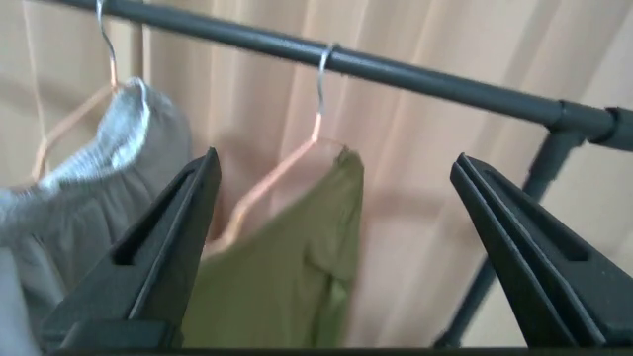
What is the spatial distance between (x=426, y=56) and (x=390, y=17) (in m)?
0.08

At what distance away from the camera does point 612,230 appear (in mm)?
595

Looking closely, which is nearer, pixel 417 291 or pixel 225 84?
pixel 225 84

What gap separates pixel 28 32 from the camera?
0.47 m

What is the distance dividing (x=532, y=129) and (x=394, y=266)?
1.151 ft

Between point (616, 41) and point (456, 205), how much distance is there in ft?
1.07

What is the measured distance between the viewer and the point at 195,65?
0.49 metres

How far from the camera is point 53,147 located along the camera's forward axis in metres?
0.55

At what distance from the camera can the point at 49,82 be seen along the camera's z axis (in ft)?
1.64

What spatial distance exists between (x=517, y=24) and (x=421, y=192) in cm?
28.8

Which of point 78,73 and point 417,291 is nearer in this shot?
point 78,73

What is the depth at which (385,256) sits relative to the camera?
64.3cm

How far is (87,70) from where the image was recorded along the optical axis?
1.621 feet

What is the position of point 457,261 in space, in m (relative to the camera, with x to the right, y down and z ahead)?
(0.287, 0.170, 0.642)

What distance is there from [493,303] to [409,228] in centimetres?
27.4

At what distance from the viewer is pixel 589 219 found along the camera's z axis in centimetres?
58.5

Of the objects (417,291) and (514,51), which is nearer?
(514,51)

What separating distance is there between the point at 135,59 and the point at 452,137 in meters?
0.51

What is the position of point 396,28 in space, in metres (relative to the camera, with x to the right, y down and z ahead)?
(0.115, -0.210, 0.451)

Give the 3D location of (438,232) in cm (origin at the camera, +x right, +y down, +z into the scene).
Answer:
(23.7, 10.7, 61.2)

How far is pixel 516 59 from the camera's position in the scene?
1.508ft
